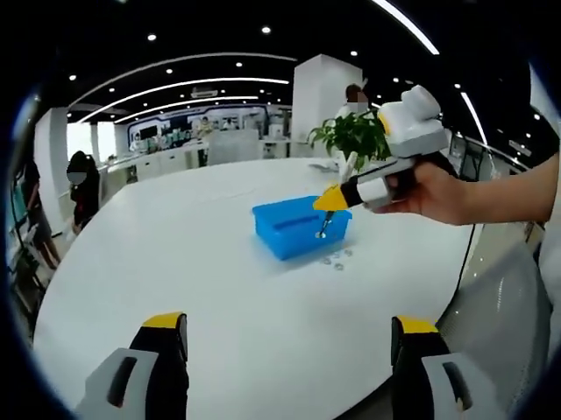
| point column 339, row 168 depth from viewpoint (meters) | 0.848 |
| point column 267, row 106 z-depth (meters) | 4.462 |
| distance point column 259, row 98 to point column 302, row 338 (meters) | 5.678 |
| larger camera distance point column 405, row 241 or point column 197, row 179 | point column 197, row 179 |
